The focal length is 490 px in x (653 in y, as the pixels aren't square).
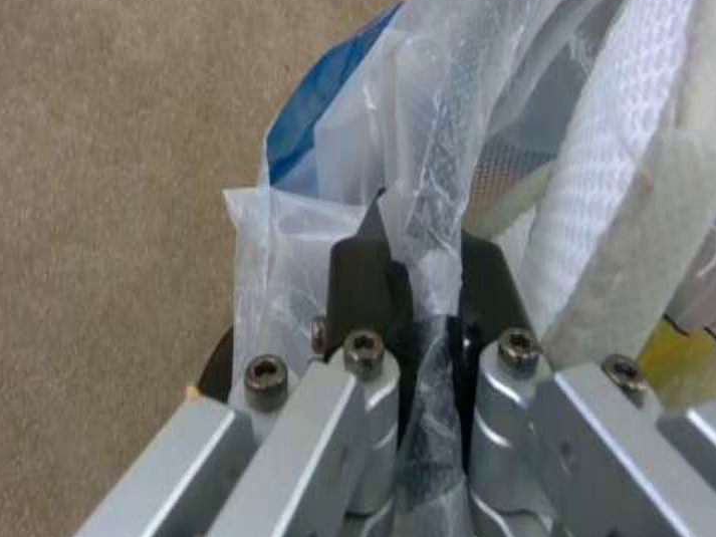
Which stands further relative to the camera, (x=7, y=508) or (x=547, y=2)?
(x=7, y=508)

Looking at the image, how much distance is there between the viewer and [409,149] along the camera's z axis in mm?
110

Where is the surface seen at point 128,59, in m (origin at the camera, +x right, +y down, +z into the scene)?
(-0.233, -0.159, 0.490)

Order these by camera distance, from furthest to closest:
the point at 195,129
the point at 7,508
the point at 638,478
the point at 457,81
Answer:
the point at 195,129, the point at 7,508, the point at 457,81, the point at 638,478

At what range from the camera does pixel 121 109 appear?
475mm

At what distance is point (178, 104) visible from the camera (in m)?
0.502

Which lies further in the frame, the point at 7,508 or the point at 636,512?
the point at 7,508

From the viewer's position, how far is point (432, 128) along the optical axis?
10.7 centimetres

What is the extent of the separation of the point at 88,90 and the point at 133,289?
0.155 meters

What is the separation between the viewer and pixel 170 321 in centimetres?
45.0

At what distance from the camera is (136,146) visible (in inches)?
18.63

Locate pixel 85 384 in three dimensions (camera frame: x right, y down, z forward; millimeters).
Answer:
(-223, 71, 406)

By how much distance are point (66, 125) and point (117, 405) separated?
7.87 inches

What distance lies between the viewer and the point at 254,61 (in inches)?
21.96

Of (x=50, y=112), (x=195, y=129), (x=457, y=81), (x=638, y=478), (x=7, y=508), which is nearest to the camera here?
(x=638, y=478)

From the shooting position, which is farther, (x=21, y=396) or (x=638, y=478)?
(x=21, y=396)

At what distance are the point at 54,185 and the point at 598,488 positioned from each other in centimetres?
47.8

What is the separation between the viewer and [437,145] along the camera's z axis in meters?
0.107

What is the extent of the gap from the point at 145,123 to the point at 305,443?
18.68 inches

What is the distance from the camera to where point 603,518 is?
7.3 centimetres

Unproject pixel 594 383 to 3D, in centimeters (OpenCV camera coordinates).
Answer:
(3.9, 1.4, 8.0)

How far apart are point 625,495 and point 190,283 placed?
17.44 inches

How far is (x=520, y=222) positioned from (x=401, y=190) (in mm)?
68
